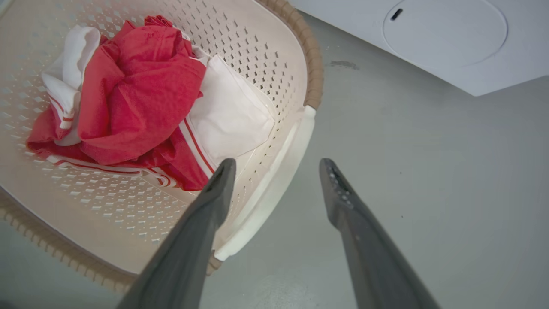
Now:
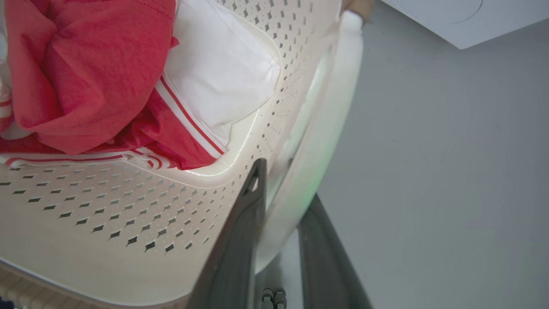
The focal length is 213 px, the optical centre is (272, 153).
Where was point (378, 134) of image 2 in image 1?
[373, 206]
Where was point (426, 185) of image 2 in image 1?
[443, 271]
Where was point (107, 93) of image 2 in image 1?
moved
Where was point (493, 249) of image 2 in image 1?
out of view
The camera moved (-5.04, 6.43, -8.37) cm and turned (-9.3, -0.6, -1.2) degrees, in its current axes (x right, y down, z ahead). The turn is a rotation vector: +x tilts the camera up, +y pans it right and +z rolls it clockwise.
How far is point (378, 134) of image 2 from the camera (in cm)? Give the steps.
Same point in image 1: (373, 206)
Lens distortion: small
With the camera's turn undone = (373, 206) rotated by (9.3, 0.6, 1.2) degrees = (372, 173)
Shift in y = 173 - 134 = 39 px
Pixels from centre = 173 - 153 = 20 px
Depth = (focal length * move down - pixels from centre * move ahead) / shift = (213 * 6.43 - 20 * (-8.37)) / 39 = (1369.59 - (-167.4)) / 39 = 1536.99 / 39 = 39.4 cm
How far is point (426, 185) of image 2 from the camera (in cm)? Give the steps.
Same point in image 1: (443, 271)
Lens distortion: too large to triangulate
Estimated depth: about 39.7 cm
